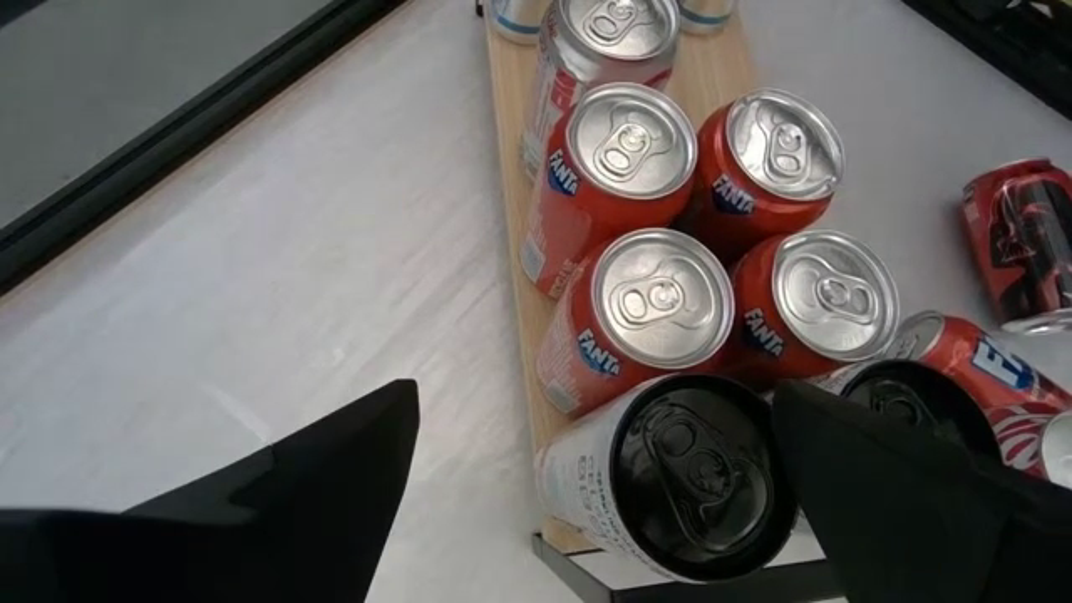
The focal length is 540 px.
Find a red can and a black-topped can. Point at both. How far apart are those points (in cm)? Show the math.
Red can: at (620, 164), depth: about 21.2 cm
Black-topped can: at (660, 474), depth: about 14.6 cm
Difference in the image plane: about 10.1 cm
Depth difference = 21.2 - 14.6 = 6.6 cm
Straight-line distance = sqrt(difference in the image plane^2 + depth difference^2) = sqrt(10.1^2 + 6.6^2) = 12.1 cm
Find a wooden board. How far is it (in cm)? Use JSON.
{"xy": [712, 69], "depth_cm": 39.3}
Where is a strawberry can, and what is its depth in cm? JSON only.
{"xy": [642, 320], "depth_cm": 19.3}
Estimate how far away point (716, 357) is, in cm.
20.0
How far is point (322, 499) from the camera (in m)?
0.070
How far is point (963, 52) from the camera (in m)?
0.500
